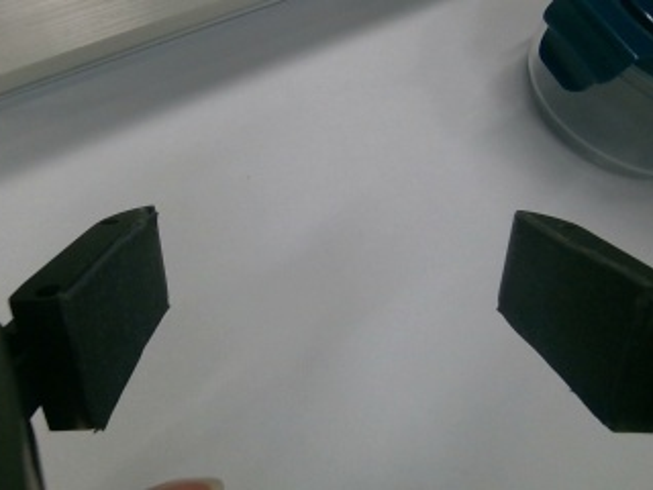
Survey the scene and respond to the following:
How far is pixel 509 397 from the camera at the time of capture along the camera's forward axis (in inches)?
7.27

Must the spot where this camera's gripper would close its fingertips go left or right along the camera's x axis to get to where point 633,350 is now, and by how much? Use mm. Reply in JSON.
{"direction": "right", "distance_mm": 52}

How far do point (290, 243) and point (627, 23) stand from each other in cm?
17.4

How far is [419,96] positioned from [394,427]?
0.179 metres

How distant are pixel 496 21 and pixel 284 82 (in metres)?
0.159

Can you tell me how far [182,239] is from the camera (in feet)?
0.622

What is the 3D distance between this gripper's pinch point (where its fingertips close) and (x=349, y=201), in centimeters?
10.9

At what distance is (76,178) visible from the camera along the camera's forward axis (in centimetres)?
19.3

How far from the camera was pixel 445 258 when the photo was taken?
0.210 meters

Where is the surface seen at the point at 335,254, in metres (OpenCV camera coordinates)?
(0.004, 0.004, 0.200)

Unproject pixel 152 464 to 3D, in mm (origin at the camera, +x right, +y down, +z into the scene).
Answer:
(-60, 76, 149)

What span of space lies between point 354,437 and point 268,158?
132mm

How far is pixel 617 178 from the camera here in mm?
254

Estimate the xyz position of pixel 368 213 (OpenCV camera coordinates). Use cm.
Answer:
(2.0, -1.5, 21.4)

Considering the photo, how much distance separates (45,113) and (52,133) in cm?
1.3

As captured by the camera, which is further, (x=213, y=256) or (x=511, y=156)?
(x=511, y=156)

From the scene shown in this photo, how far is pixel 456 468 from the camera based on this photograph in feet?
0.551

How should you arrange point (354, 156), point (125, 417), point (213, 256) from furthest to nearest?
point (354, 156) > point (213, 256) > point (125, 417)

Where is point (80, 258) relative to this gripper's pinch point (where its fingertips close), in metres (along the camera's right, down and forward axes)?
(-0.043, 0.007, -0.031)

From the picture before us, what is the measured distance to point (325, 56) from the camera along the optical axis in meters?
0.258

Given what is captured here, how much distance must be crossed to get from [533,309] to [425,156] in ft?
0.500

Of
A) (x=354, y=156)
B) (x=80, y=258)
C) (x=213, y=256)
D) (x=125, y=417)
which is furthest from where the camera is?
(x=354, y=156)

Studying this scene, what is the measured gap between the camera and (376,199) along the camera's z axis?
0.717 ft

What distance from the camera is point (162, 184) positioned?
20.0cm

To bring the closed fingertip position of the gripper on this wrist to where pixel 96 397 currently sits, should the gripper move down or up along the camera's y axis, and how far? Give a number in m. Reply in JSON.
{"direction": "down", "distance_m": 0.031}

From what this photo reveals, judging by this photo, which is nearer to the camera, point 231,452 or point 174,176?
point 231,452

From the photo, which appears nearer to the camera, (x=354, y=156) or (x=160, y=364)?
(x=160, y=364)
